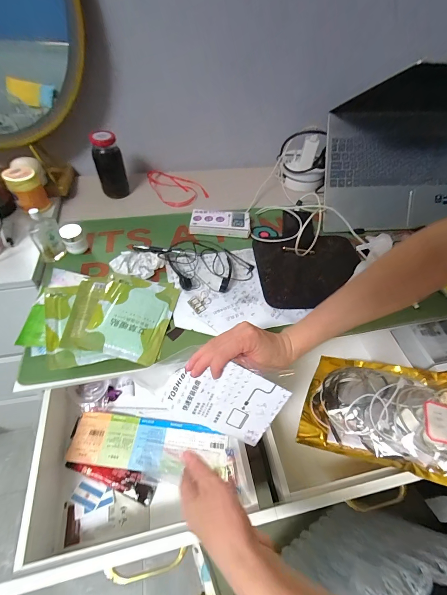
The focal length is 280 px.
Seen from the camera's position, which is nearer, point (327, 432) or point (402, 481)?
point (402, 481)

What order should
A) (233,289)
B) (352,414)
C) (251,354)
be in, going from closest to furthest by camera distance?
(251,354), (352,414), (233,289)

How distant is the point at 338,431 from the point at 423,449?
0.375ft

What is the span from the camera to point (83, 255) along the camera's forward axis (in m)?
0.58

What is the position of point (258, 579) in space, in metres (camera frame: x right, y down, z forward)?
(0.025, 0.200, 0.195)

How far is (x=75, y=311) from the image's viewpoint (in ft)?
1.50

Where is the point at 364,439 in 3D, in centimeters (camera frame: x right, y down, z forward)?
(21.8, 22.1, 42.9)

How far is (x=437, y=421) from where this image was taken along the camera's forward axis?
39.1 centimetres

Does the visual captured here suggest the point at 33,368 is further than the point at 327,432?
No

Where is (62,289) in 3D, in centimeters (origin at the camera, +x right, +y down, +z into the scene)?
(-28.0, -1.4, 48.1)

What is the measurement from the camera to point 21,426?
1.06 meters

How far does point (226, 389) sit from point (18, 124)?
94.2 cm

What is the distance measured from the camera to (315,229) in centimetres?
64.8

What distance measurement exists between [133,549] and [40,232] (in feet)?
1.70

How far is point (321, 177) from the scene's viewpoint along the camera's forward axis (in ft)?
2.50

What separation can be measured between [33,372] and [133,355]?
14.6 cm

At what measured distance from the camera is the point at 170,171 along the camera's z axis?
82.7cm

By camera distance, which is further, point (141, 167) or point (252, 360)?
point (141, 167)

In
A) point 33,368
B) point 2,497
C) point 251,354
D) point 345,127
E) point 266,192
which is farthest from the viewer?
point 2,497

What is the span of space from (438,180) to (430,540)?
70.1cm

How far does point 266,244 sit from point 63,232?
16.68 inches

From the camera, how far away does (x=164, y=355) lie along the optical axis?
1.473ft

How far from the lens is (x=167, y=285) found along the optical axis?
0.54 meters
